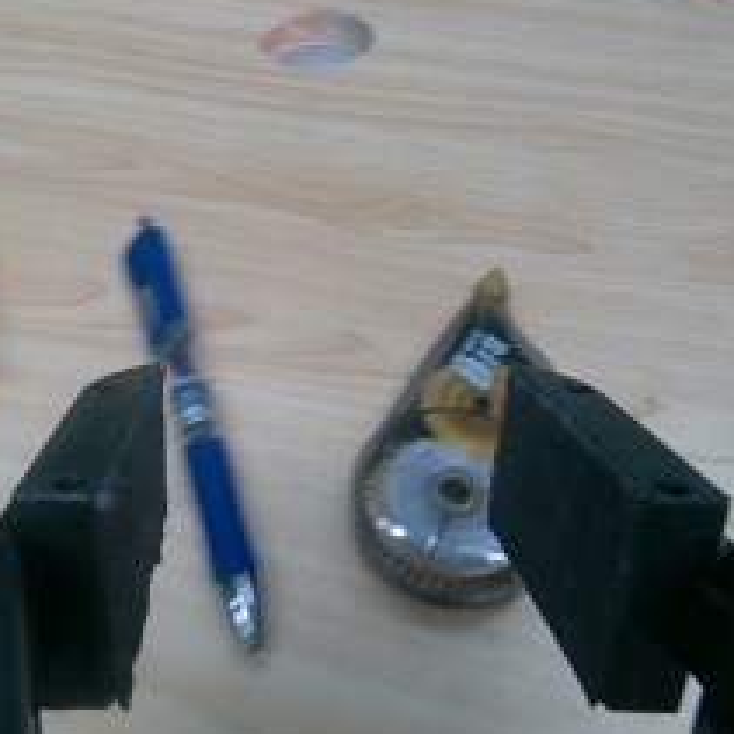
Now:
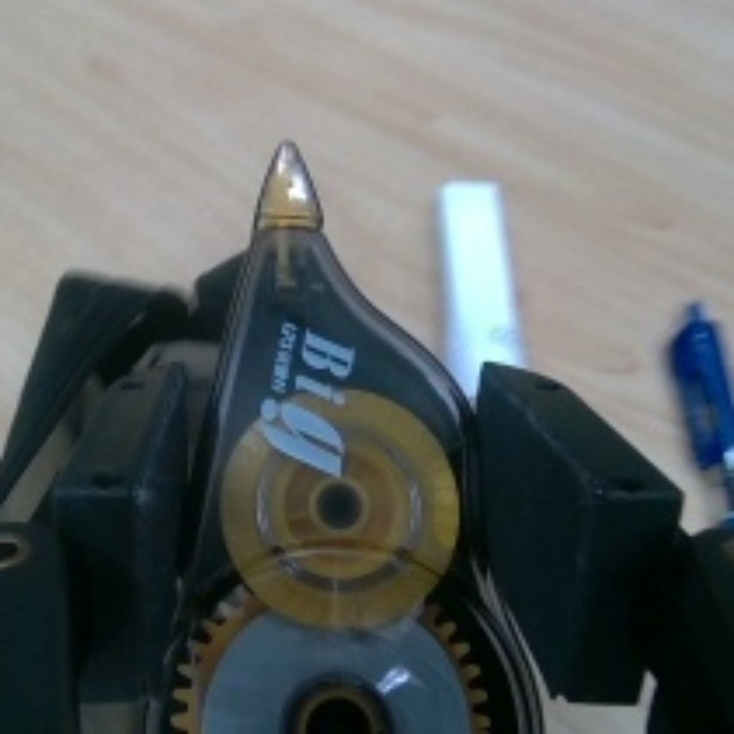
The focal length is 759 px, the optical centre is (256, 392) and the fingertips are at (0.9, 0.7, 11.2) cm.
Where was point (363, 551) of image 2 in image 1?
out of view
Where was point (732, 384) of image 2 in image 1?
[179, 276]
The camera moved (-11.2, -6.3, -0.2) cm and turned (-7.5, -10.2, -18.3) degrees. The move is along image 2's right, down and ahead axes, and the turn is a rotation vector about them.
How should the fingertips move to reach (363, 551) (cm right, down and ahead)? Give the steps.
Match in image 1: out of view, so can't triangulate
Estimated depth ≈ 9.0 cm
Right of the camera = (x - centre x) · depth / focal length = (363 - 256) · 9.0 / 759 = 1.3 cm
Down from the camera = (y - centre y) · depth / focal length = (551 - 392) · 9.0 / 759 = 1.9 cm
From the fingertips = (right, down, depth) - fingertips = (1.3, 1.9, 9.0) - (0.9, 0.7, 11.2) = (0.4, 1.2, -2.2) cm
Between the fingers? yes
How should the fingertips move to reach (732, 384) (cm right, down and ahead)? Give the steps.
Match in image 1: (179, 276)
Lens distortion: small
With the camera's turn undone = (179, 276) rotated by (7.5, 10.2, 18.3) degrees = (370, 175)
Shift in x = 370 - 732 = -362 px
Pixels from centre = 370 - 256 = 114 px
Depth = (focal length · move right - pixels from centre · move ahead) / shift = (759 · (-11.2) - 114 · (-0.2)) / (-362) = (-8500.8 - (-22.8)) / (-362) = -8478 / (-362) = 23.4 cm
Right of the camera = (x - centre x) · depth / focal length = (732 - 256) · 23.4 / 759 = 14.7 cm
Down from the camera = (y - centre y) · depth / focal length = (384 - 392) · 23.4 / 759 = -0.2 cm
From the fingertips = (right, down, depth) - fingertips = (14.7, -0.2, 23.4) - (0.9, 0.7, 11.2) = (13.8, -0.9, 12.2) cm
Between the fingers? no
